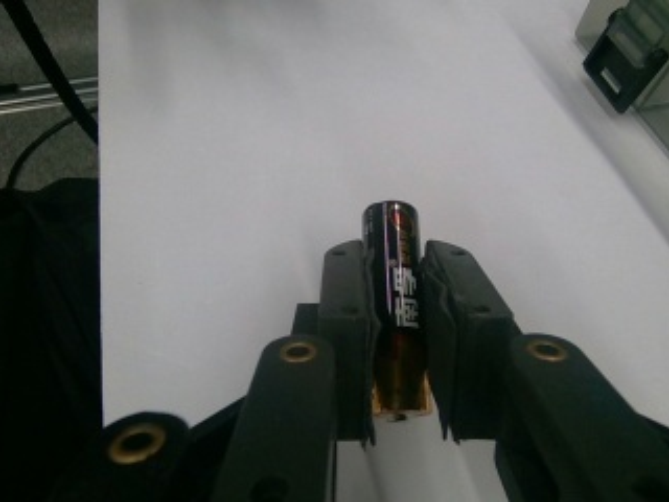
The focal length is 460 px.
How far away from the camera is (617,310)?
0.13m

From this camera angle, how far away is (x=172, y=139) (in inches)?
6.38

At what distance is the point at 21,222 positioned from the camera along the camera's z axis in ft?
0.79

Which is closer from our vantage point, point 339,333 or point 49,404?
point 339,333

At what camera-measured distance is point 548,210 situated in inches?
5.76

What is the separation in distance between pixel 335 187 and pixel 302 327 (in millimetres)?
75

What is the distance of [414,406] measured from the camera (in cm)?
8.3

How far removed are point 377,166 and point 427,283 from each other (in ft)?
0.25

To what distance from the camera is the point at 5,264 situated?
0.21 metres

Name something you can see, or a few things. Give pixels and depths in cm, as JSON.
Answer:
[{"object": "black battery", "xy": [396, 283], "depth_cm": 9.1}]

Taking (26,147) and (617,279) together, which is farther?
(26,147)

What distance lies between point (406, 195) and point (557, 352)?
0.297ft

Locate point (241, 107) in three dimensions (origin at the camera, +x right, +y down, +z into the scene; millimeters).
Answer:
(-34, -53, 170)

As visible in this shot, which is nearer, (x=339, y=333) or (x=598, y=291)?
(x=339, y=333)

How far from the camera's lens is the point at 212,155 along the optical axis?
15.8 centimetres

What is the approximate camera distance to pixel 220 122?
0.17 m

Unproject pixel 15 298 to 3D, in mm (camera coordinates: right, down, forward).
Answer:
(-142, 21, 207)

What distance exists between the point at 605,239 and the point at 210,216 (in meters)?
0.13
